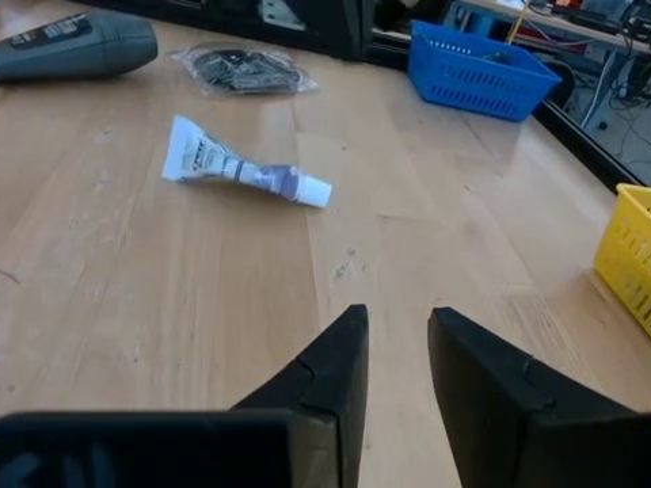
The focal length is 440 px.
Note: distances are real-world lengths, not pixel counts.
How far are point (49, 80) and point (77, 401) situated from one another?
0.867 ft

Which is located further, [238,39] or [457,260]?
[238,39]

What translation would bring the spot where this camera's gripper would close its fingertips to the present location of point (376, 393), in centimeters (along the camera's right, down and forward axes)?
(0.4, 4.3, 7.6)

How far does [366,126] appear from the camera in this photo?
392 mm

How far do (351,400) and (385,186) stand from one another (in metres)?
0.264

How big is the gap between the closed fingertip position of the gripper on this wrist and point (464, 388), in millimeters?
32

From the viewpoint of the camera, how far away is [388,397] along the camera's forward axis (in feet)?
0.601

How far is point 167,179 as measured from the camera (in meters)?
0.269

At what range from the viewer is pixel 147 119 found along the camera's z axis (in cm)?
31.6

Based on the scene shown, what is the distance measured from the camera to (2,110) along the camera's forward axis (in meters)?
0.286

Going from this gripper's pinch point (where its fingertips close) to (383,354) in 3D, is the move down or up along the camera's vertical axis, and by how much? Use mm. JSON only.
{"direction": "down", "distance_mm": 31}

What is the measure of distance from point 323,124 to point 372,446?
0.275 metres

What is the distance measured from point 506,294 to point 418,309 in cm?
6.3

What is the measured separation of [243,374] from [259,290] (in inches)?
1.89

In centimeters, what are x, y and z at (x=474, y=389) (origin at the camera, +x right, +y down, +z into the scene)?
(2.5, 2.5, 7.4)

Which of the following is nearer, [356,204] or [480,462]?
[480,462]

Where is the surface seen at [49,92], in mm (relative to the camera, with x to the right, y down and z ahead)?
(-189, -104, 314)

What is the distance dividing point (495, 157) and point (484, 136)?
47 mm

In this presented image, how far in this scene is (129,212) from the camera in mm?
241

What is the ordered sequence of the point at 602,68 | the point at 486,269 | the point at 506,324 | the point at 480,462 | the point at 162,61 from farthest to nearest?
the point at 602,68
the point at 162,61
the point at 486,269
the point at 506,324
the point at 480,462

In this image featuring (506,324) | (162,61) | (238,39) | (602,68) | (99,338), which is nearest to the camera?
(99,338)

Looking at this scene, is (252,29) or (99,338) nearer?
(99,338)

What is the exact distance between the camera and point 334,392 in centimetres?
6.4

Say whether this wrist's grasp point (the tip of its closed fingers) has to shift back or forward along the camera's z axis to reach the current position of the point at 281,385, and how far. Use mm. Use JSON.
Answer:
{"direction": "back", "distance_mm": 42}

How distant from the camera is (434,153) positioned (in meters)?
0.379

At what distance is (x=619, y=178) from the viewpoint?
402mm

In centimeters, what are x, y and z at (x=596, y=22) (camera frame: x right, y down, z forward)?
(125.5, -103.0, 197.0)
